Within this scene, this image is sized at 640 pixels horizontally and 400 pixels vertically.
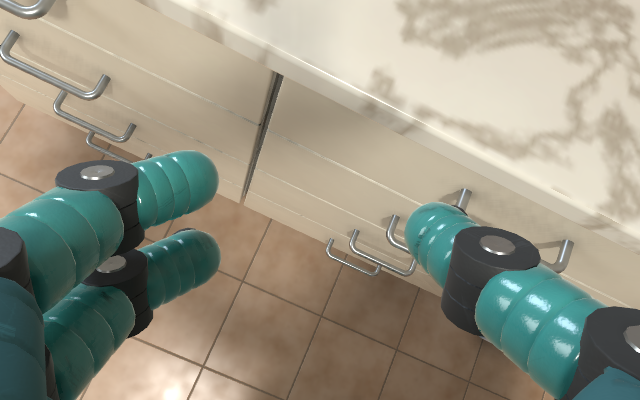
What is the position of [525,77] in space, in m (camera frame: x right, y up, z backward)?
(0.140, 0.084, -0.324)

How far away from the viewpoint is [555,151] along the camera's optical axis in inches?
12.56

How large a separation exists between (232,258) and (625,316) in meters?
1.039

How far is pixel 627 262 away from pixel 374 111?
0.293 m

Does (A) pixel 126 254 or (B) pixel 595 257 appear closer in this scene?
(A) pixel 126 254

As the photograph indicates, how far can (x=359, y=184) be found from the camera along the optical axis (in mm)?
540

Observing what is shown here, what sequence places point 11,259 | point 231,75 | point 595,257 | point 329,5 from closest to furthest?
point 11,259, point 329,5, point 231,75, point 595,257

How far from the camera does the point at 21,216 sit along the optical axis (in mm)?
81

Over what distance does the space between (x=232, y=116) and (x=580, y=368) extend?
458mm

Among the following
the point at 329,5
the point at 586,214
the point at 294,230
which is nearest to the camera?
the point at 329,5

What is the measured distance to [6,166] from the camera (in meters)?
1.020

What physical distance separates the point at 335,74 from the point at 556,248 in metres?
0.312

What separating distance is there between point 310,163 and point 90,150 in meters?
0.724

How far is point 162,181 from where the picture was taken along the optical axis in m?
0.106

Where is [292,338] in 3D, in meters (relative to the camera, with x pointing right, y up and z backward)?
(-0.063, -0.316, -1.083)

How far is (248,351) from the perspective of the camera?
3.476 ft

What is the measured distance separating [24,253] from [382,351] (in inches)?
44.13

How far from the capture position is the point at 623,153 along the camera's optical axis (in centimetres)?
33.0

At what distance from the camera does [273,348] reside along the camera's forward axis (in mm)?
1071

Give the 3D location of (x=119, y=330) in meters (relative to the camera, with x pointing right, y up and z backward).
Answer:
(-0.043, -0.028, -0.101)

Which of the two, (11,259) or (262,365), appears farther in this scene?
(262,365)

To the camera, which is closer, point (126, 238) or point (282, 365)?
point (126, 238)

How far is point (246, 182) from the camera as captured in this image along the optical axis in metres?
0.832
